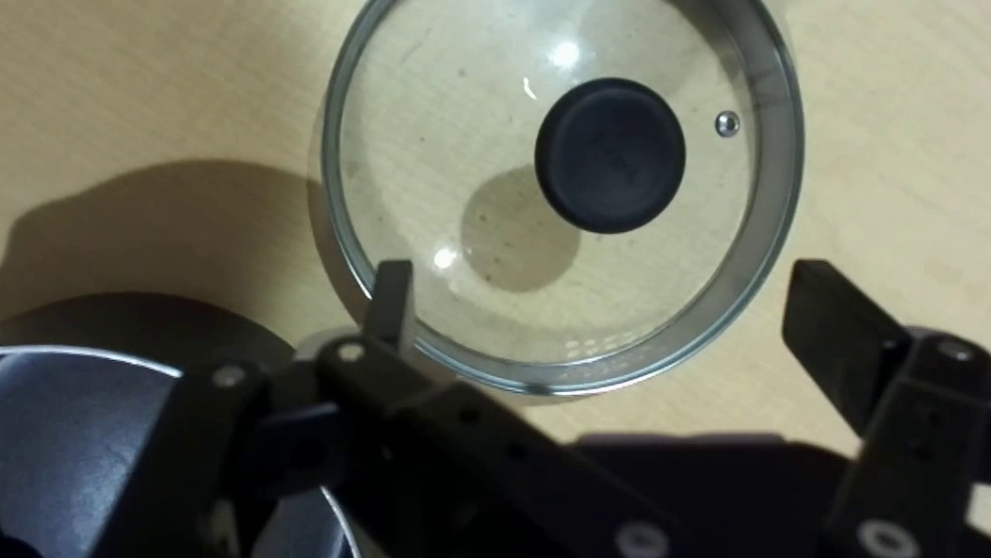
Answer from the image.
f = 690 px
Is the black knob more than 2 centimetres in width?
Yep.
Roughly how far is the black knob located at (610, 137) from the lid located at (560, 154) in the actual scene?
1.9 centimetres.
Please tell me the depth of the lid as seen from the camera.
24.8 centimetres.
